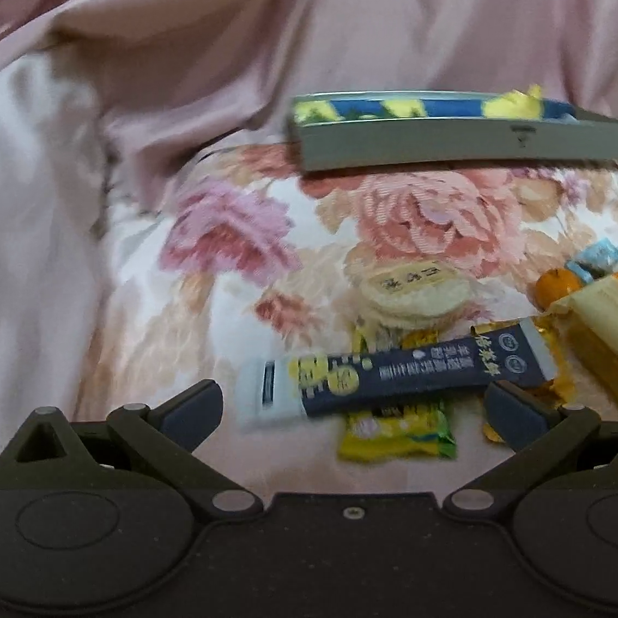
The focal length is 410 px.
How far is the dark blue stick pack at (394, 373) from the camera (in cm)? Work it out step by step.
Actual size ≈ 3.0 cm
Opposite edges: (390, 349), (399, 404)
Apparent size = sqrt((399 - 390)^2 + (404 - 349)^2) = 56 px
Distance = focal length * actual size / apparent size = 410 * 3.0 / 56 = 22.0 cm
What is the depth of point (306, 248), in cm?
30.2
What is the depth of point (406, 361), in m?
0.210
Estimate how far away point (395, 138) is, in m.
0.288
